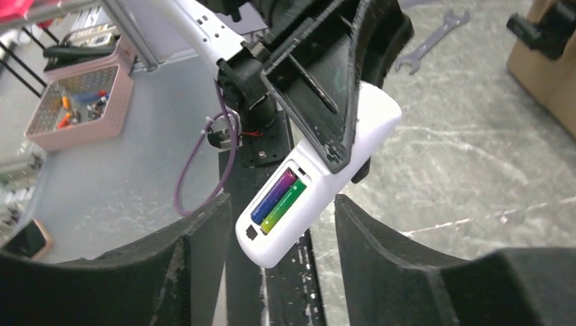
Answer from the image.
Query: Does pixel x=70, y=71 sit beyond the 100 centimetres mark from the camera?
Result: no
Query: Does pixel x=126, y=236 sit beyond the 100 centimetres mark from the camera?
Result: no
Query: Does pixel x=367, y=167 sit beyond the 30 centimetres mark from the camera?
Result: no
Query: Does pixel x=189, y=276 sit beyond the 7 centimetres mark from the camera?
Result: yes
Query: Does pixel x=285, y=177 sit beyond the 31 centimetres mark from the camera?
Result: no
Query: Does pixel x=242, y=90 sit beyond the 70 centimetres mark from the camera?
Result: no
